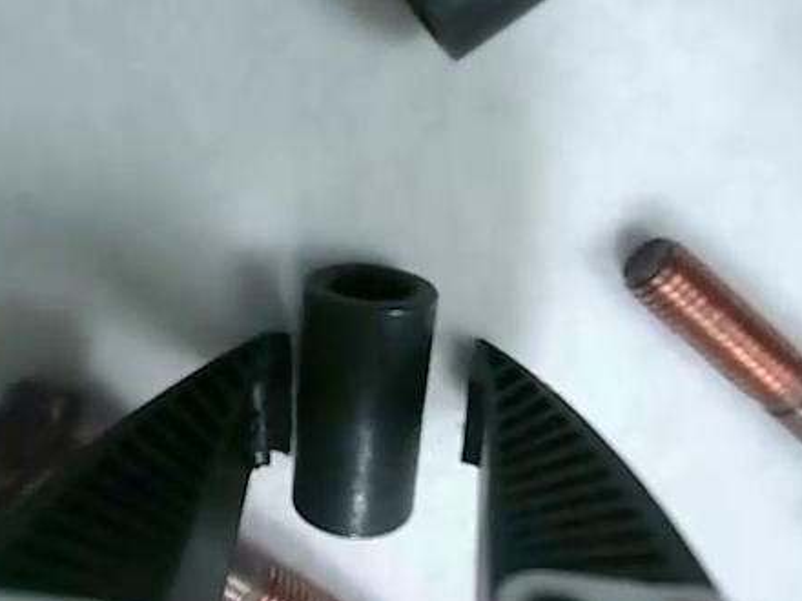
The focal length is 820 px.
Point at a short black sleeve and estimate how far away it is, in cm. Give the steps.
Position in the image: (363, 339)
Opposite edges: (344, 535), (373, 264)
Span in pixels = √((373 - 344)² + (535 - 264)²) = 273 px
Real span ≈ 3.6 cm
Depth = focal length · real span / span in pixels = 820 · 3.6 / 273 = 10.8 cm
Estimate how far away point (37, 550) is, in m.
0.086
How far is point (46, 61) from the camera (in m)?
0.097
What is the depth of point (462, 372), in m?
0.112
